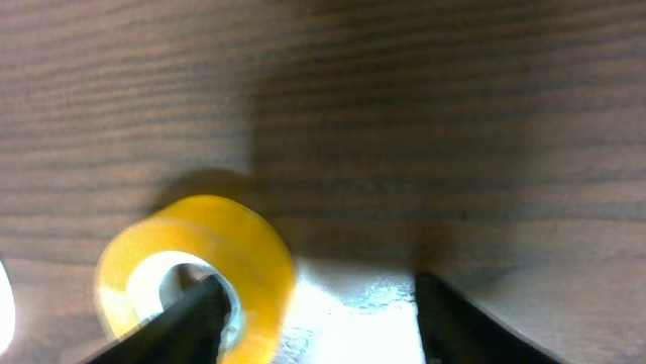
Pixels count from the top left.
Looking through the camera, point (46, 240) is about 11.7 centimeters away.
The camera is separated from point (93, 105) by 10.0 centimeters.
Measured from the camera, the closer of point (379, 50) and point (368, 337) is point (379, 50).
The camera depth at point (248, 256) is 8.5 centimeters.
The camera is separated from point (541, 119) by 8.0 centimeters.
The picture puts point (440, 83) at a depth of 8.2 centimeters.
